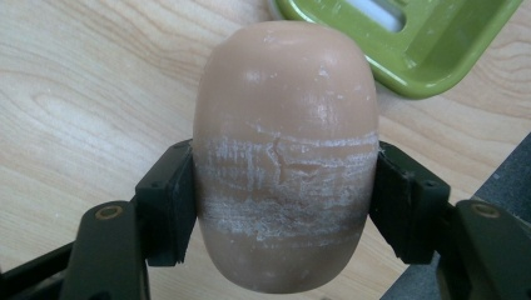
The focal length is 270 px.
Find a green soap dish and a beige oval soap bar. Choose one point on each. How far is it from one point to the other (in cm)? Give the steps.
Green soap dish: at (422, 39), depth ~ 13.0 cm
Beige oval soap bar: at (286, 121), depth ~ 6.9 cm
Difference across the image ~ 8.5 cm
Depth difference = 13.0 - 6.9 = 6.1 cm
Straight-line distance = sqrt(difference across the image**2 + depth difference**2) = sqrt(8.5**2 + 6.1**2) = 10.5 cm
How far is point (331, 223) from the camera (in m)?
0.078
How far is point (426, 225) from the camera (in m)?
0.072
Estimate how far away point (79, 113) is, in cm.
14.5
